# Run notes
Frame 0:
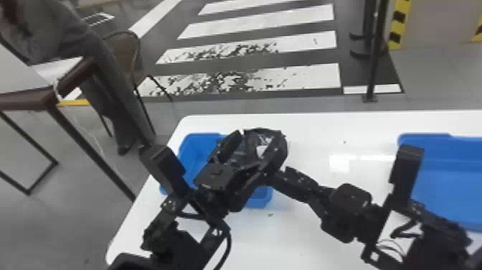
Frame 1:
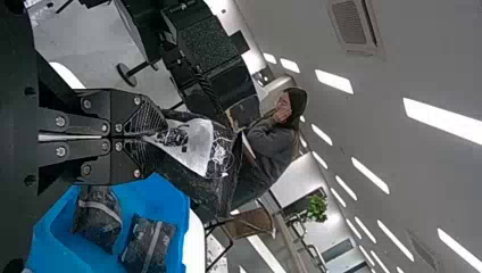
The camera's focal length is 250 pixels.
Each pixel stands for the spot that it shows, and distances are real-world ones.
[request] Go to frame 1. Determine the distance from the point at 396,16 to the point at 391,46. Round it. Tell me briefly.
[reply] Roughly 0.3 metres.
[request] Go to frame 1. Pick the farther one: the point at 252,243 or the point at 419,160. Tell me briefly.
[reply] It would be the point at 252,243.
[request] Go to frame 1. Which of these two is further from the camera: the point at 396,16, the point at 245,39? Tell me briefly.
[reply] That would be the point at 245,39.
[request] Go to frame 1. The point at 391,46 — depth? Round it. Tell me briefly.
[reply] Maybe 2.6 metres.
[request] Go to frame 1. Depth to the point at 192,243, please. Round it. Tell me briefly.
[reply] 0.7 metres.
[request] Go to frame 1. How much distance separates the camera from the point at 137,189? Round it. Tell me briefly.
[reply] Around 0.5 metres.
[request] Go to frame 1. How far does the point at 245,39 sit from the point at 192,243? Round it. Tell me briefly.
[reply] I'd say 6.8 metres.
